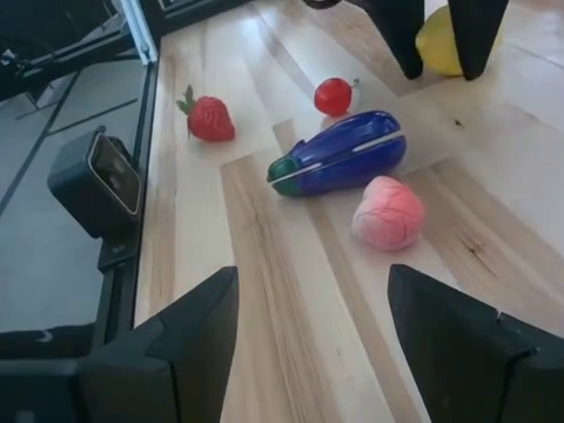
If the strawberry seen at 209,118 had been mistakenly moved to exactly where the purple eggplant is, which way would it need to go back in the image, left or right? left
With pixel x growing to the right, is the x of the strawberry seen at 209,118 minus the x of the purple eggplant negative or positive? negative
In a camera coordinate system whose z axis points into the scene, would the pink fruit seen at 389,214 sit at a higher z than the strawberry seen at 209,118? no
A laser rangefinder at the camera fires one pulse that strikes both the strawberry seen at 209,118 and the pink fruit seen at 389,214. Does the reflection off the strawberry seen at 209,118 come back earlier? no
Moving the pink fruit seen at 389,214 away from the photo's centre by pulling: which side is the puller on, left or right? right
